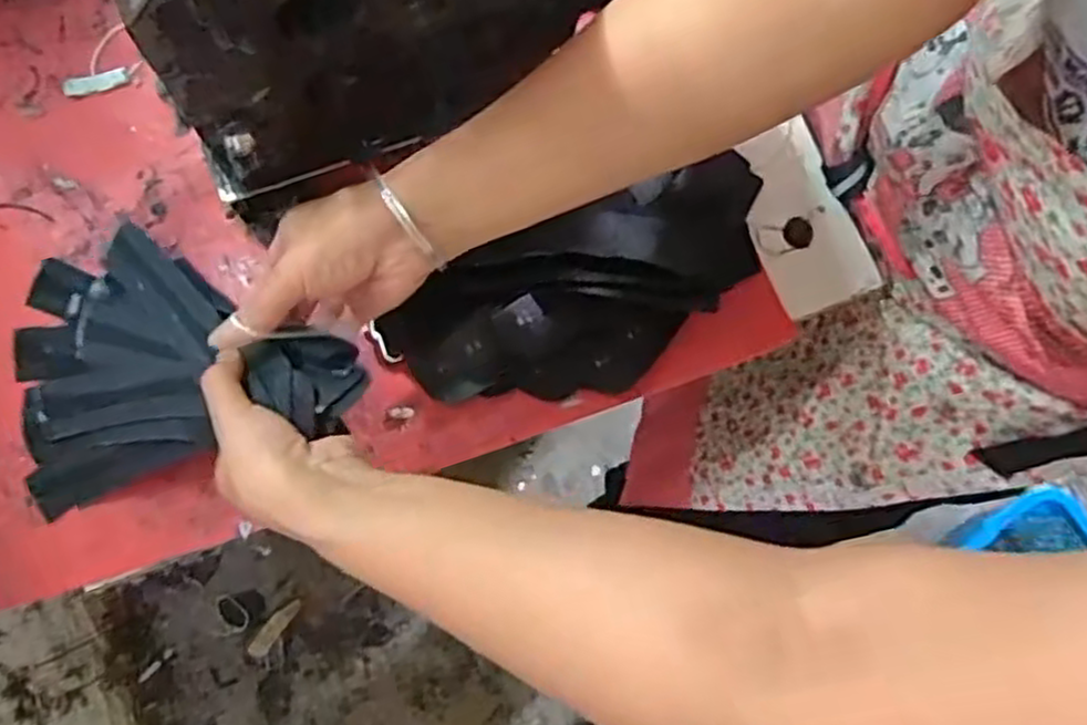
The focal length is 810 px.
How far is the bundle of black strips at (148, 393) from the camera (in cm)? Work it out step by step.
Endpoints: (26, 481), (369, 373)
True size ≈ 20.1 cm
Size in pixels = √((369 − 26)² + (481 − 373)²) = 360 px
Distance = focal length × true size ÷ size in pixels = 810 × 20.1 ÷ 360 = 45.2 cm
